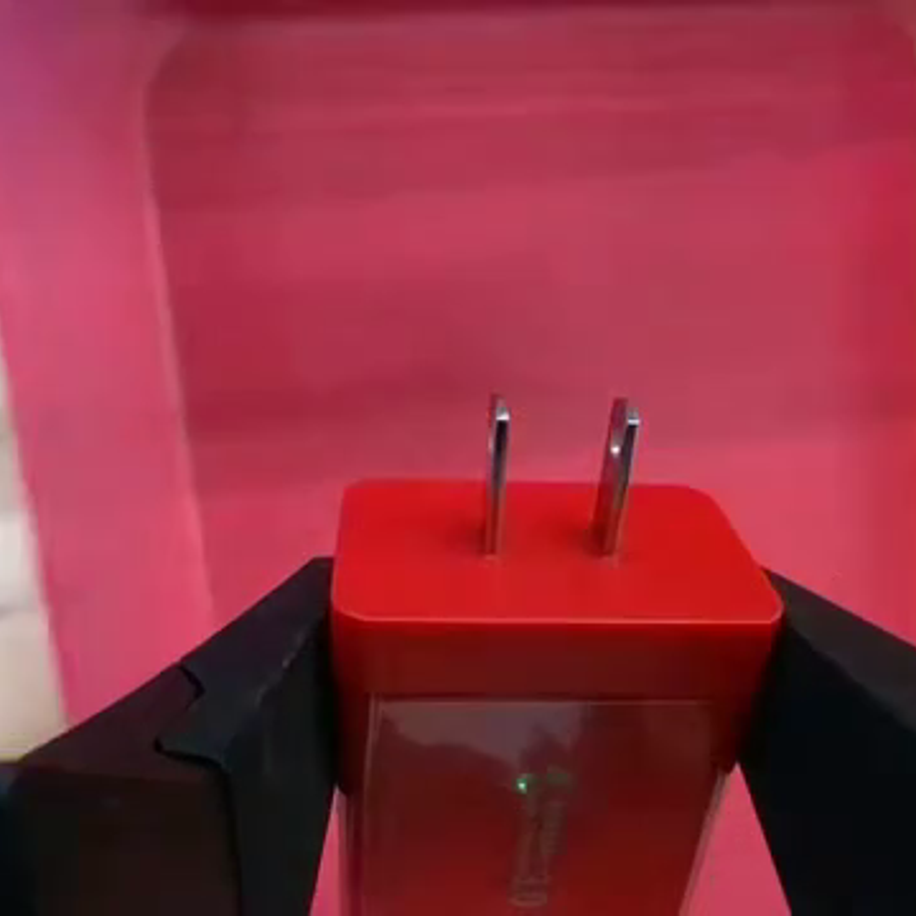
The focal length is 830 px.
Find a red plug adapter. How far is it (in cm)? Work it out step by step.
Position in the image: (555, 622)
Edges: (334, 657), (764, 657)
Size in pixels = 764 − 334 = 430 px
Physical size ≈ 4.2 cm
Distance from the camera = focal length × physical size / size in pixels = 830 × 4.2 / 430 = 8.1 cm
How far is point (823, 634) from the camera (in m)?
0.081
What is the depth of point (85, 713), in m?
0.173
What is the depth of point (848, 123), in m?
0.179
